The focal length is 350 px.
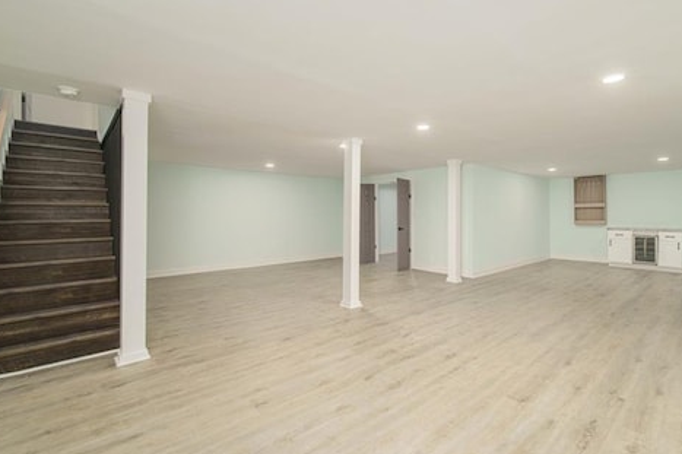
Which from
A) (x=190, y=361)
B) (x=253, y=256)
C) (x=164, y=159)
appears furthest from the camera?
(x=253, y=256)

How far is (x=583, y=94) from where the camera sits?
9.11 ft

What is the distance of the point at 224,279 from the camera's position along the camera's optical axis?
7132 mm

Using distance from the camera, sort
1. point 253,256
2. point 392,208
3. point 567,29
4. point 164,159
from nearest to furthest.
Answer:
point 567,29, point 164,159, point 253,256, point 392,208

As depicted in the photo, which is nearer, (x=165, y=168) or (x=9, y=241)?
(x=9, y=241)

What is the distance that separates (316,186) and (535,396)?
7915 millimetres

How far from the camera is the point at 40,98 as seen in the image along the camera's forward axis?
6882mm

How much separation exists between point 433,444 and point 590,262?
8714 mm

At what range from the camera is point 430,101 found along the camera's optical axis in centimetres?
316

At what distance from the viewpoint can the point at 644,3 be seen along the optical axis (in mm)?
1536

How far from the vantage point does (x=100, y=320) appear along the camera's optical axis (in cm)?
355

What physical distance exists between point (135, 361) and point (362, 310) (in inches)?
101

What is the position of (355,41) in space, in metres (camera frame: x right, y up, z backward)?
(0.10, 1.14, -2.09)

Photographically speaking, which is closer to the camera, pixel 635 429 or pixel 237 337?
pixel 635 429

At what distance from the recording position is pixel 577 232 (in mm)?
8704

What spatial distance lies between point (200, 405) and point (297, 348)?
1101mm

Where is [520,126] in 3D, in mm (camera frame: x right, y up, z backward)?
(2159, 1207, -3908)

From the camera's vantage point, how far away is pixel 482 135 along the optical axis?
4415mm

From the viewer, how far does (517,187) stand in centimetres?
815

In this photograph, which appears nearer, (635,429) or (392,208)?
(635,429)

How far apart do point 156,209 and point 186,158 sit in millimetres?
1323

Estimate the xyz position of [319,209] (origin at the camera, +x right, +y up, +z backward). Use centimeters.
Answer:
(-53, 51, -976)

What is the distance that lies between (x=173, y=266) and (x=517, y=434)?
7.21m
